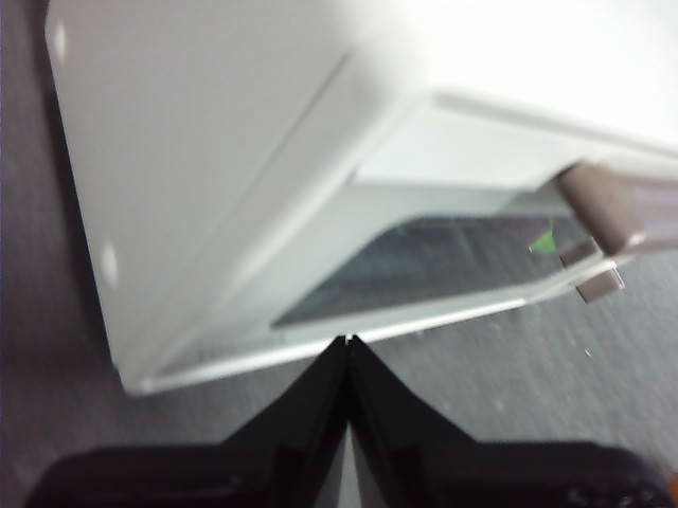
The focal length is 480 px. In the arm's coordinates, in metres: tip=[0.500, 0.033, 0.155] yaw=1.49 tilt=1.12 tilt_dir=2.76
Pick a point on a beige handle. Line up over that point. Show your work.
Beige handle: at (627, 212)
Spot straight below the gripper: (189, 488)
Offset right in the picture ≈ 0.052 m
Offset up in the picture ≈ 0.036 m
Picture right, in the arm's axes = (cos(yaw), sin(yaw)) = (cos(1.49), sin(1.49)) = (0.081, 0.997)
Picture up, in the arm's axes = (-sin(yaw), cos(yaw)) = (-0.997, 0.081)
Move = offset right · picture right + offset up · picture up = 0.052 · (0.081, 0.997) + 0.036 · (-0.997, 0.081) = (-0.032, 0.055) m
Goal = tip + move = (0.500, 0.033) + (-0.032, 0.055) = (0.468, 0.088) m
Length of the move = √((-0.032)² + 0.055²) = 0.064 m
Already lined up (within 0.02 m)? 0.064 ≥ 0.02, so no
